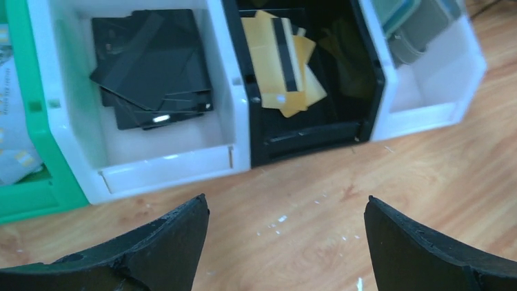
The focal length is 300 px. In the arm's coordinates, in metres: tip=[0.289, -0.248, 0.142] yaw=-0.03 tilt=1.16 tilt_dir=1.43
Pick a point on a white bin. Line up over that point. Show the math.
White bin: at (164, 162)
Spot straight below the gripper: (250, 222)
Error right in the picture: about -0.072 m
Error up in the picture: about 0.037 m
Picture right, in the arm's axes = (cos(yaw), sin(yaw)) = (cos(-0.03), sin(-0.03)) = (1.000, -0.030)
Picture up, in the arm's axes = (-sin(yaw), cos(yaw)) = (0.030, 1.000)
Move = error right * picture right + error up * picture up = -0.072 * (1.000, -0.030) + 0.037 * (0.030, 1.000) = (-0.071, 0.039) m
Target = tip + move = (0.289, -0.248) + (-0.071, 0.039) = (0.218, -0.209) m
Distance to move = sqrt((-0.071)^2 + 0.039^2) = 0.081 m
Already lined up (within 0.02 m)? 0.081 >= 0.02, so no
